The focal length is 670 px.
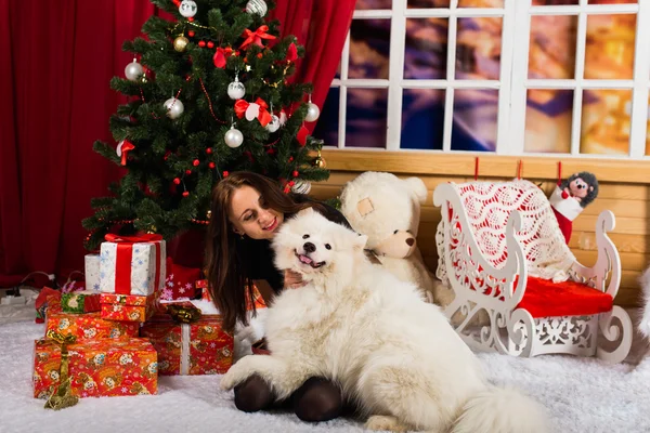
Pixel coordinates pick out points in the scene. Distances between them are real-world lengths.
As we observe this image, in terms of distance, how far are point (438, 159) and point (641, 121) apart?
98 centimetres

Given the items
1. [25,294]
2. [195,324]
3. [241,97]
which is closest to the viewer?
[195,324]

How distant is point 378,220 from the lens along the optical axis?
116 inches

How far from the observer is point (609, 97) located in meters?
3.26

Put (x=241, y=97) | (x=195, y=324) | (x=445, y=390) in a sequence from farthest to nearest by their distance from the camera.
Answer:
(x=241, y=97)
(x=195, y=324)
(x=445, y=390)

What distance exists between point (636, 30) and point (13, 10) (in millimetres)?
2970

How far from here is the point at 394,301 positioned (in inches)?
66.3

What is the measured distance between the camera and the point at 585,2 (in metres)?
3.21

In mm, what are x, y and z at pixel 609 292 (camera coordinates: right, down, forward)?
(1047, 281, 2482)

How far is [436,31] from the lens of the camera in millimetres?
3377

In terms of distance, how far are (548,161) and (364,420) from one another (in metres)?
1.92

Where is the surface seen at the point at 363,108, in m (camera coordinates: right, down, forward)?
(0.20, -0.55, 3.45)

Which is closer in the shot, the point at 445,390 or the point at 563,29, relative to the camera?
the point at 445,390

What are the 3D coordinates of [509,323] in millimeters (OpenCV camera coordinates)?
(652, 377, 2381)

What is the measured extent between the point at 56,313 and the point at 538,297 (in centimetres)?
160

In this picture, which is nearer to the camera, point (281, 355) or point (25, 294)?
point (281, 355)

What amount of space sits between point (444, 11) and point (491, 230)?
1.20 metres

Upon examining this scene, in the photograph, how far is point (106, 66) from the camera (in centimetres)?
322

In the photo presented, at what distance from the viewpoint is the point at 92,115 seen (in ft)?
10.6

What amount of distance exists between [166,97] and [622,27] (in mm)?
2173

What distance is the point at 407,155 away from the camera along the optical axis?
10.8 feet

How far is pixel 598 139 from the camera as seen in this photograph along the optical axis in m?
3.29

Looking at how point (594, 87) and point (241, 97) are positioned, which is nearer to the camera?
point (241, 97)
